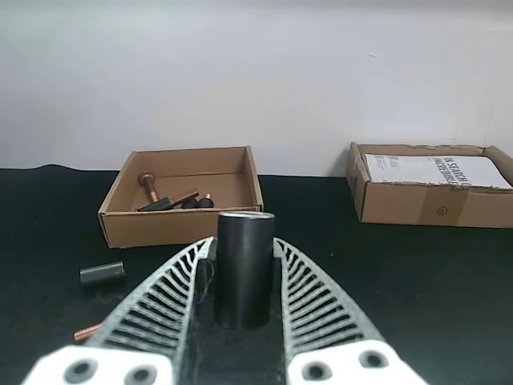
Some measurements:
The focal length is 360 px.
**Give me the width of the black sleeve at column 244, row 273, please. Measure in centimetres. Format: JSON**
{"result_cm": 1.9}

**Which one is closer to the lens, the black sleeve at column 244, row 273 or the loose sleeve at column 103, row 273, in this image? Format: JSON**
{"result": "black sleeve"}

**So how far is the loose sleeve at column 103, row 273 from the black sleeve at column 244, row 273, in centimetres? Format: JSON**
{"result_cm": 24.3}

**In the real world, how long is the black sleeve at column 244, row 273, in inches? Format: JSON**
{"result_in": 1.5}

